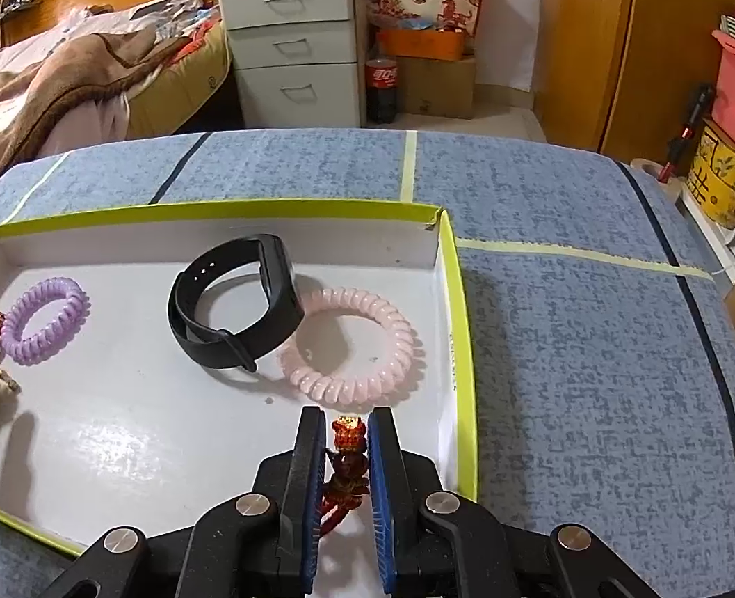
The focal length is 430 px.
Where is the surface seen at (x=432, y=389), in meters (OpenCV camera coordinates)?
(0.023, 0.032, 0.151)

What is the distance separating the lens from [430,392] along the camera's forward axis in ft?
0.49

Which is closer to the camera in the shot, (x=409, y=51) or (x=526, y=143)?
(x=526, y=143)

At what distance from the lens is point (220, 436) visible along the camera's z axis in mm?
138

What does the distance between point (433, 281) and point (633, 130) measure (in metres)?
0.88

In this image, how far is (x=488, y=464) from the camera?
131mm

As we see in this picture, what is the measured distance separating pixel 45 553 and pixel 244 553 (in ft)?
0.37

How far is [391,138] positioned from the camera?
0.27 metres

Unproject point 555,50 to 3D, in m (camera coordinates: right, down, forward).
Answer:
(0.587, -0.765, 1.069)

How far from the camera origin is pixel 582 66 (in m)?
0.85

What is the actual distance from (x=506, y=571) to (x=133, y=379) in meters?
0.15

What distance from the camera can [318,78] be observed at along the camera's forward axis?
1.15 m

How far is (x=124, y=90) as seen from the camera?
30.18 inches

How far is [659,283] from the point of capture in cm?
18.4

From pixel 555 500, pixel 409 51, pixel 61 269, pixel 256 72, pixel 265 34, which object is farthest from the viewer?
pixel 409 51

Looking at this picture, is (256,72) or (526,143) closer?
(526,143)

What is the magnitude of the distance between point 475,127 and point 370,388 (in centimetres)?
141.8

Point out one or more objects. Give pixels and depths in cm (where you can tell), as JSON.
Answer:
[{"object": "red knot charm", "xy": [346, 466], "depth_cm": 10.6}, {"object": "purple coil bracelet", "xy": [45, 319]}, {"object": "pink coil bracelet", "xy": [352, 347]}, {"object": "black smart band", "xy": [234, 301]}]
